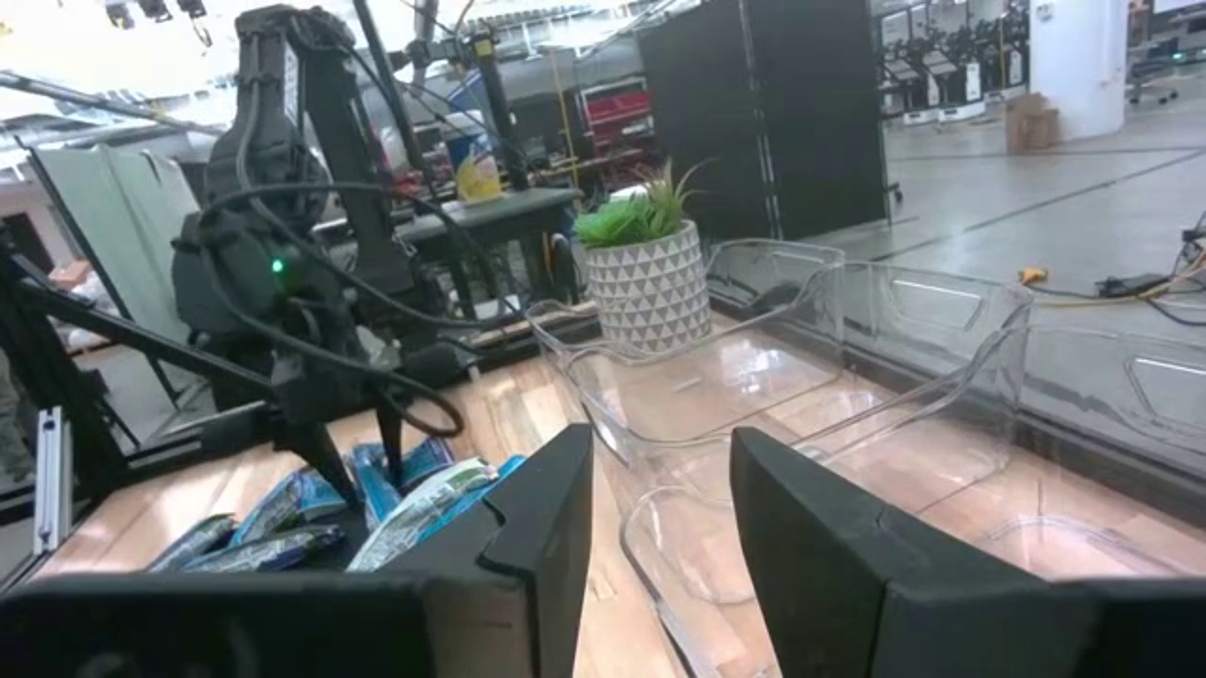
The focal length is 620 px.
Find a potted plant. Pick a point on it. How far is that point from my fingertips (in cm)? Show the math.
Where the fingertips would meet: pixel (662, 444), depth ≈ 10.9 cm
Potted plant: pixel (647, 283), depth ≈ 66.6 cm
Forward = object depth - fingertip depth = 66.6 - 10.9 = 55.7 cm
Right of the fingertips ≈ 3.8 cm
Down from the fingertips ≈ -8.0 cm
Straight-line distance = sqrt(forward^2 + right^2 + down^2) = sqrt(55.7^2 + 3.8^2 + (-8.0)^2) = 56.4 cm
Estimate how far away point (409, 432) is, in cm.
64.5
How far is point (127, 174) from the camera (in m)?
3.541
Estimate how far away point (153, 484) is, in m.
0.665
